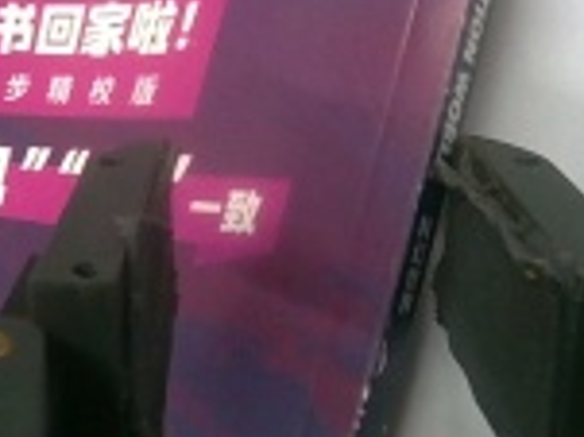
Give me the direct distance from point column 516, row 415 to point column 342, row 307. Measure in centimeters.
2.3cm
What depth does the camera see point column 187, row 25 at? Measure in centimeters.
13.5cm
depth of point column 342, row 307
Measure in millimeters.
95mm
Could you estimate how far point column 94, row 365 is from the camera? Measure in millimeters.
73mm
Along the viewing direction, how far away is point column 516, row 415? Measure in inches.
3.2in
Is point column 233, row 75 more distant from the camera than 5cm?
yep
